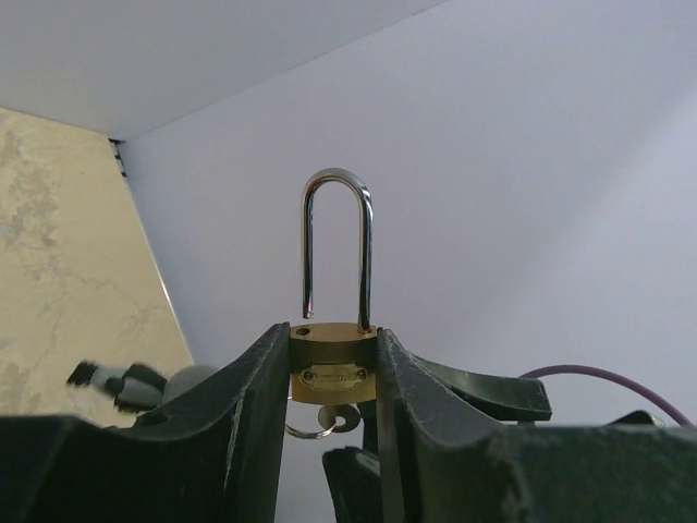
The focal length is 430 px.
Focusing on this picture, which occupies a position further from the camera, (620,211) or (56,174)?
(620,211)

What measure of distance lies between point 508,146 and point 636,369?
15.69 inches

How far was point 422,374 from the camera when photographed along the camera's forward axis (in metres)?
0.097

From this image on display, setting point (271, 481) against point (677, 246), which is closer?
point (271, 481)

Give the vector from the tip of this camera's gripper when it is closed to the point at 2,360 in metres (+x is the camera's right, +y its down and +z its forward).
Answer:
(-0.333, 0.068, 0.257)

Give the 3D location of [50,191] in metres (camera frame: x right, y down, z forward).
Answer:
(-0.381, -0.092, 0.524)

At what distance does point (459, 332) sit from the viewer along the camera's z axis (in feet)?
2.249

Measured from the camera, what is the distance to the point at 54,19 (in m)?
0.397

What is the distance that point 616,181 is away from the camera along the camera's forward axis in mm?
624

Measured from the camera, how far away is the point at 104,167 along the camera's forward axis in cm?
63.6

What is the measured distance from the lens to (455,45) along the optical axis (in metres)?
0.639

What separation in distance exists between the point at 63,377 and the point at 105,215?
0.246m

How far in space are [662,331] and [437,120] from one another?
1.545ft

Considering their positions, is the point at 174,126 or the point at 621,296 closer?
the point at 621,296

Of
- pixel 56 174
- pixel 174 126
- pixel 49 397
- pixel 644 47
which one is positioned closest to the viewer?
pixel 49 397

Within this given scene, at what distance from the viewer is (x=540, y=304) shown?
662 mm

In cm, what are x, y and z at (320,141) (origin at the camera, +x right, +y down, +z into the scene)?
(-5.6, -19.9, 68.4)

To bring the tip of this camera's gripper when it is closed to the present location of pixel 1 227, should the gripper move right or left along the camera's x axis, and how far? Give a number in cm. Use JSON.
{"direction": "left", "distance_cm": 36.9}

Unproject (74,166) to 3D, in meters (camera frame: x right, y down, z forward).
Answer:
(-0.386, -0.136, 0.577)

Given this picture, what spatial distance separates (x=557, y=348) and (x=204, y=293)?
0.591 meters

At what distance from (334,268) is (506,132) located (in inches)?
13.45

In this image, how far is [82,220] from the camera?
0.558 meters

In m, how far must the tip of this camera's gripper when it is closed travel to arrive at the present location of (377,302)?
0.555

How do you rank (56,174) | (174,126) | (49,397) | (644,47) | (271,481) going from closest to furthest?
(271,481) → (49,397) → (56,174) → (644,47) → (174,126)

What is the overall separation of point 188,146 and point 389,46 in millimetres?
366

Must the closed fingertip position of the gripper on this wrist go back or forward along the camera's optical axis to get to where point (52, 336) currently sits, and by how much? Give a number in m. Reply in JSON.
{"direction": "forward", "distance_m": 0.315}

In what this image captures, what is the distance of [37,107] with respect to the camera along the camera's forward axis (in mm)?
524
